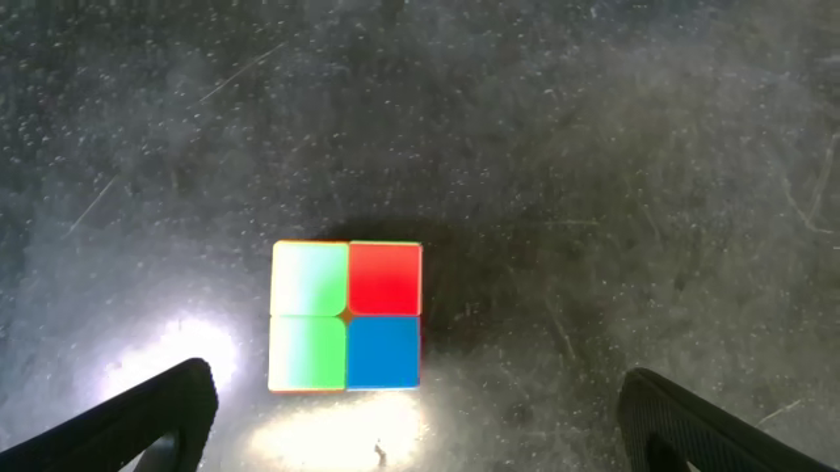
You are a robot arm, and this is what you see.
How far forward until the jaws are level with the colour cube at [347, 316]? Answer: 42 millimetres.
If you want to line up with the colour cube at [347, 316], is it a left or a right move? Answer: Left.
